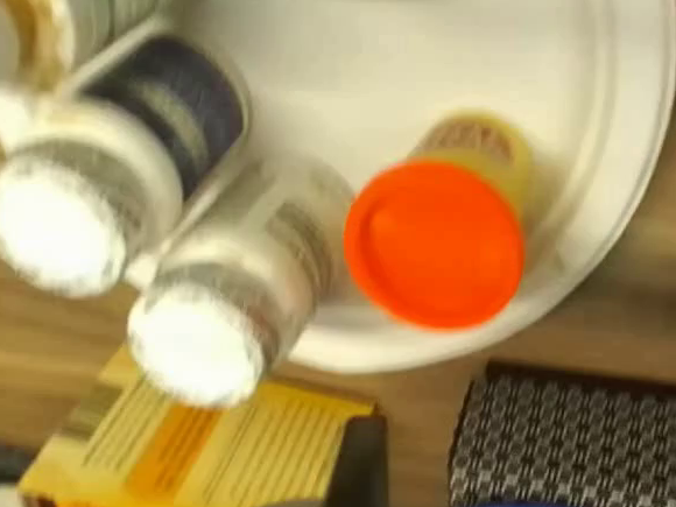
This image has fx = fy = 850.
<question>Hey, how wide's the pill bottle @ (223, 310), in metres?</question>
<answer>0.04m</answer>
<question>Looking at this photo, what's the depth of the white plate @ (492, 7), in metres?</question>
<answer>0.25m</answer>
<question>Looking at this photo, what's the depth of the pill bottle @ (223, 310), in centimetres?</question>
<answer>23cm</answer>
